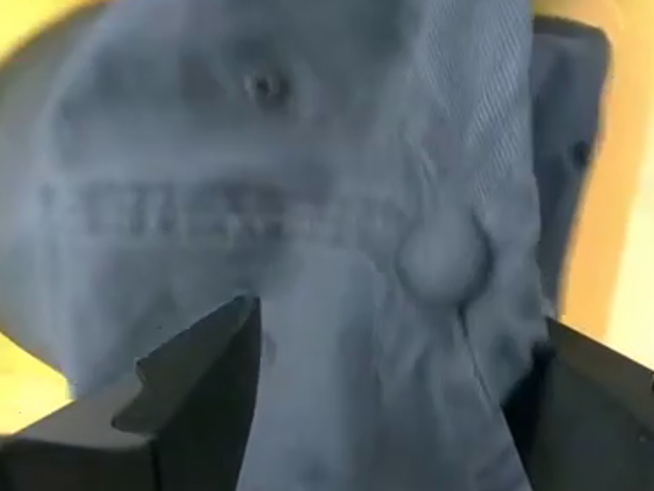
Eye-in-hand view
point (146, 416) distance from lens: 62 mm
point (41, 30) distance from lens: 207 mm
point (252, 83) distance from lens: 114 mm
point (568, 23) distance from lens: 174 mm
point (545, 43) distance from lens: 167 mm
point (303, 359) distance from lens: 109 mm
